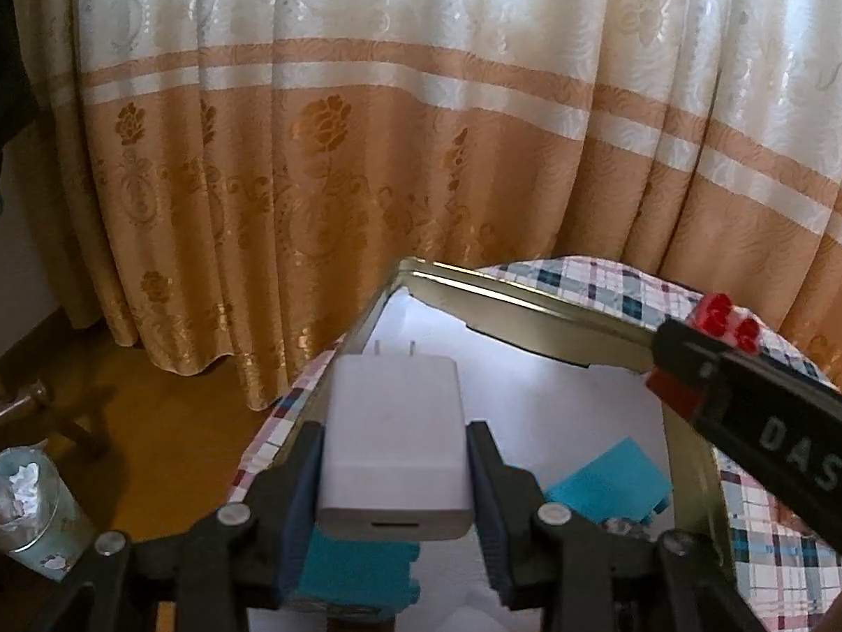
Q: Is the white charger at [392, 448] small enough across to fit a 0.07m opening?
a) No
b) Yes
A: b) Yes
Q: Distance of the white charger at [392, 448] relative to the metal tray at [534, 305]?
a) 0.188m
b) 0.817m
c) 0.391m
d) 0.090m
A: a) 0.188m
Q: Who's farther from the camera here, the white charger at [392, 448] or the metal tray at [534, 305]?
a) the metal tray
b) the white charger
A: a) the metal tray
